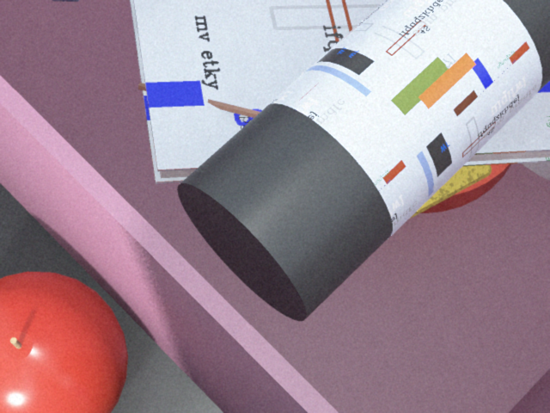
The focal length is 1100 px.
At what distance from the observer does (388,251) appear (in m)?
0.53

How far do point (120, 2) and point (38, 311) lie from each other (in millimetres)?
194

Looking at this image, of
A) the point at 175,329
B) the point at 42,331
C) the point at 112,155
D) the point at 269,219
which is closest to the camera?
the point at 269,219

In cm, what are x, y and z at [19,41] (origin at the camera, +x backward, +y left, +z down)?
(-56.7, 13.2, -8.5)

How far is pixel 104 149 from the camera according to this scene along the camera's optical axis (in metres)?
0.55

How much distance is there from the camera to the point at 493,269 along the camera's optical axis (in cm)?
53.1

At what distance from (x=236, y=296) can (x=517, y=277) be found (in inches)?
5.33

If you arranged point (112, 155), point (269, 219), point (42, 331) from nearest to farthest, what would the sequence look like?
point (269, 219)
point (42, 331)
point (112, 155)

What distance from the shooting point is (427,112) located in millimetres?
349

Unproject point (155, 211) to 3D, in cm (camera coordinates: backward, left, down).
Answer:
(-53.9, 5.8, 0.2)

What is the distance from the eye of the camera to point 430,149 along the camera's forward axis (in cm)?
35.1

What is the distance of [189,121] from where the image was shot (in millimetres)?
407

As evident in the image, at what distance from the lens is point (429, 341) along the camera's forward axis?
0.52 m

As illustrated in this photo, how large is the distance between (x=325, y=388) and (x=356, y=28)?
202 mm

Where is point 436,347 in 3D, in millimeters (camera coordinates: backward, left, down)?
(-519, -76, 66)

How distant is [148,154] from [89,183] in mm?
236

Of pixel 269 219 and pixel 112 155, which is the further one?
pixel 112 155

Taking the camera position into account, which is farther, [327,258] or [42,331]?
[42,331]

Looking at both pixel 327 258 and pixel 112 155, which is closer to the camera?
pixel 327 258

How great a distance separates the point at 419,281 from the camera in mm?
529

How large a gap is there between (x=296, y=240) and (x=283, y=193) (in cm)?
1.5

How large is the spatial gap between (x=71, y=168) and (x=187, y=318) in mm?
66

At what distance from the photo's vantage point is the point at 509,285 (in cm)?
52.9
